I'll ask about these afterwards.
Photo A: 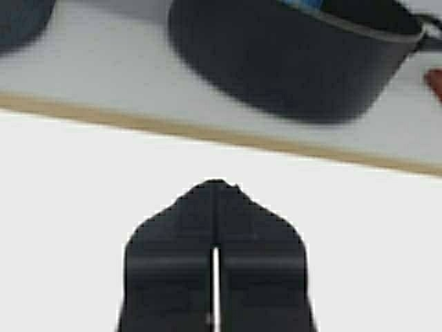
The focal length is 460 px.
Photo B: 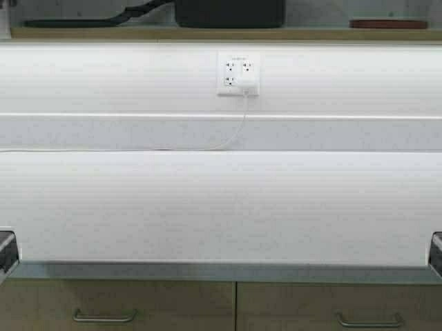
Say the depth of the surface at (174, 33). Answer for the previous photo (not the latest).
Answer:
0.425 m
